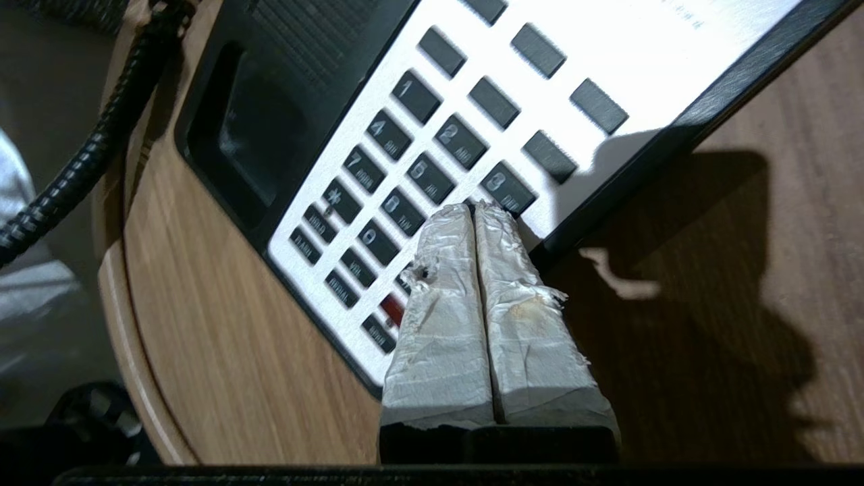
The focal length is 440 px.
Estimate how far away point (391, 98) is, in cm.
13.0
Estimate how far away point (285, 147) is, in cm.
16.2
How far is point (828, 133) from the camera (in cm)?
12.3
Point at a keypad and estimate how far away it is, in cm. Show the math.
Pixel: (427, 176)
Endpoints: (415, 162), (445, 196)
Apparent size = √((445 − 415)² + (196 − 162)²) = 45 px
True size ≈ 1.4 cm
Distance = focal length × true size / apparent size = 440 × 1.4 / 45 = 13.7 cm
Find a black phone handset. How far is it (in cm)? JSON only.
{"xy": [28, 227], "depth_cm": 22.5}
